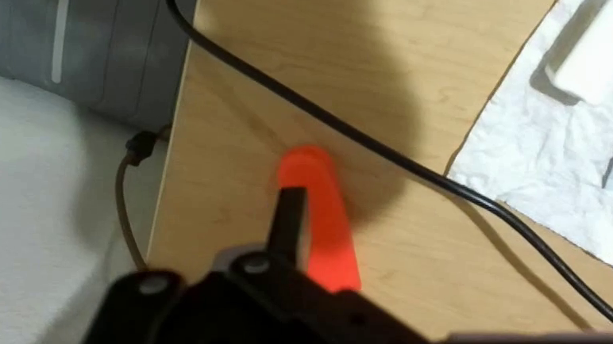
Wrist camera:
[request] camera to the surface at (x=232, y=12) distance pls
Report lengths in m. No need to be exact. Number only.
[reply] 0.33
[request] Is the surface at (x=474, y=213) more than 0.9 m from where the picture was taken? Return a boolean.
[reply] false
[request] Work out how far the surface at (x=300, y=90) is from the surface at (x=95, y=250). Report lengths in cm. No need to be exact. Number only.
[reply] 70
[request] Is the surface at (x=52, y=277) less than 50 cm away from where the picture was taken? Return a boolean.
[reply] false
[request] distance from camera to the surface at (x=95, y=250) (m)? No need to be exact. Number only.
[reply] 0.94
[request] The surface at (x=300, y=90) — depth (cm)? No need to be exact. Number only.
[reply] 34
